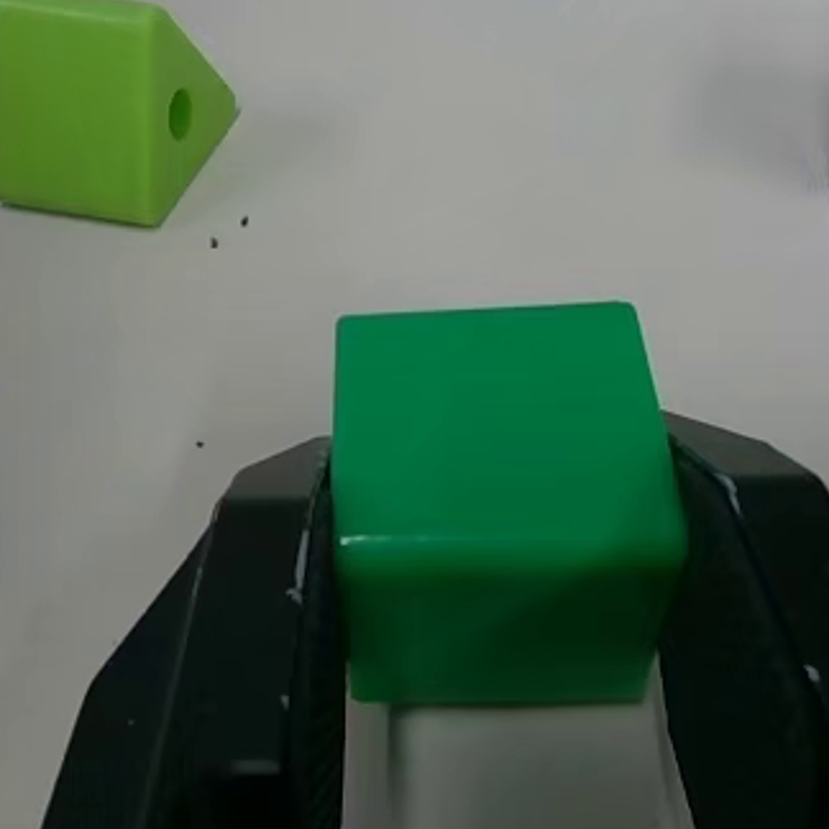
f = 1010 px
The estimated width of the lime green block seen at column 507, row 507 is 2.7 cm.
